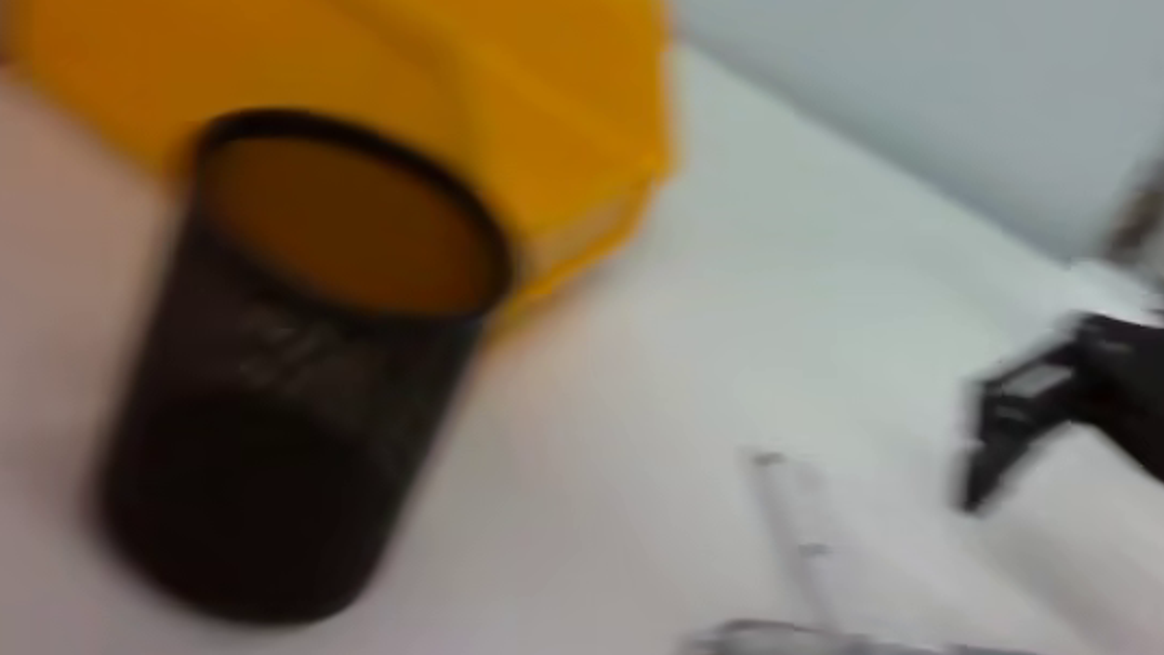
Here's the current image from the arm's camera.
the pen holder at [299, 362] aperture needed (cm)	7.5
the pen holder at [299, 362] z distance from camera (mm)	293
